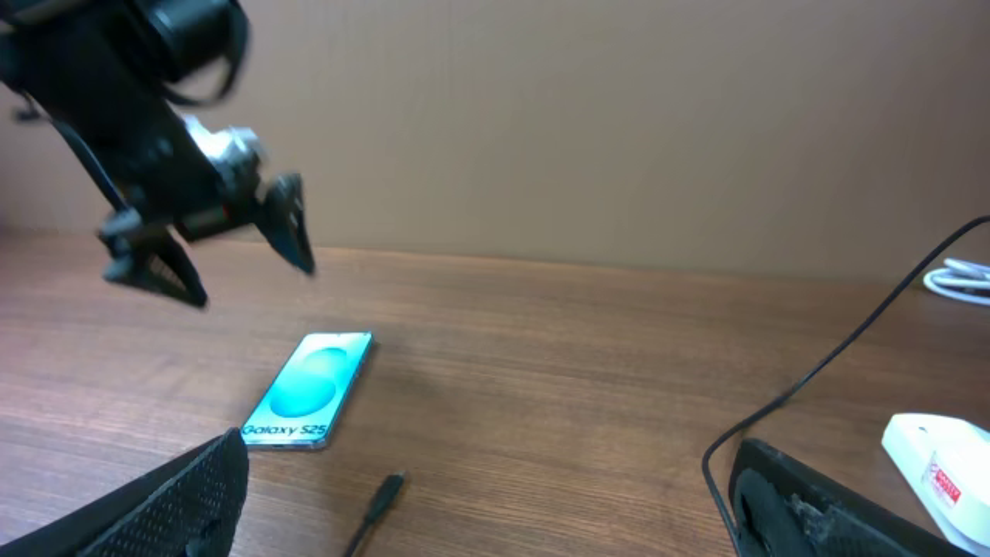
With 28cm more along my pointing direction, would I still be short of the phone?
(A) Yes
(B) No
B

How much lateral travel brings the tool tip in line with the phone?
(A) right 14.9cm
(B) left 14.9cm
B

